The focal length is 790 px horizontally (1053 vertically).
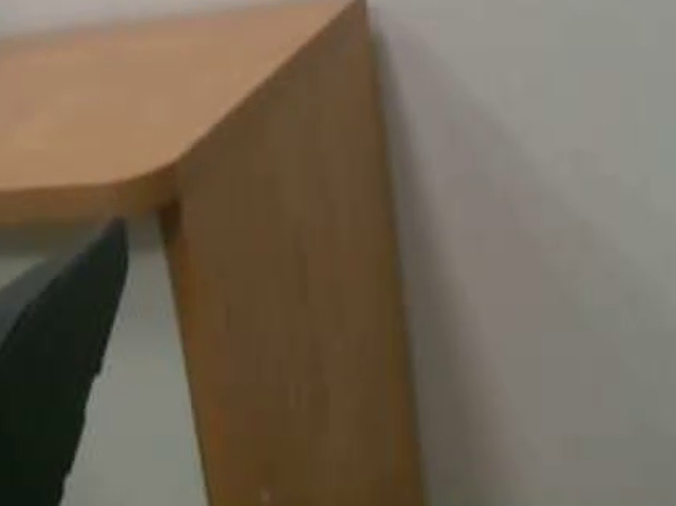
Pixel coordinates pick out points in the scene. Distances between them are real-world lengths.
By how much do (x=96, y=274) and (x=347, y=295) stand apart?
0.459m

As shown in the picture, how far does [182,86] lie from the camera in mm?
472

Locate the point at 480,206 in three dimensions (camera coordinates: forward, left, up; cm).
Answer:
(67.8, -12.4, 3.0)

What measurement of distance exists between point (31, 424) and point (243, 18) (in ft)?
1.815

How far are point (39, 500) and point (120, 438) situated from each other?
0.326 meters

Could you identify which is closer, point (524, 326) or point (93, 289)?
point (93, 289)

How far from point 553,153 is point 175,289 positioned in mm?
376

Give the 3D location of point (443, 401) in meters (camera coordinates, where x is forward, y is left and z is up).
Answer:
(0.749, -0.099, -0.103)

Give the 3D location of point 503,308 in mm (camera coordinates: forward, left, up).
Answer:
(702, -147, -37)

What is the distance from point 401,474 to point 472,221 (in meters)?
0.176

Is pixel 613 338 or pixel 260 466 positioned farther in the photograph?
pixel 613 338

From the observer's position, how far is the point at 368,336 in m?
0.625

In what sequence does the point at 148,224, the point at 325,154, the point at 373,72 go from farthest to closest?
1. the point at 373,72
2. the point at 325,154
3. the point at 148,224

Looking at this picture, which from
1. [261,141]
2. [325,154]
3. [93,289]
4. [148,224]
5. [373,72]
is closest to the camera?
[93,289]

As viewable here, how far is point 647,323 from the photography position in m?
0.667

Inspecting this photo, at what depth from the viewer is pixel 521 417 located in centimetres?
73.1

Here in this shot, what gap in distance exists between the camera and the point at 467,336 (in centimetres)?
72.0

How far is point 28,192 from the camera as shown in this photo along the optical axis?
0.363 meters

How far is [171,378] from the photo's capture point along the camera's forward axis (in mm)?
394

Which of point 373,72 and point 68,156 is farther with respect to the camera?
point 373,72

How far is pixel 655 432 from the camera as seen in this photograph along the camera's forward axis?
0.696 meters

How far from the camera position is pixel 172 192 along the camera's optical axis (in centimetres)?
35.6

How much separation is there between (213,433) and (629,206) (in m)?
0.397
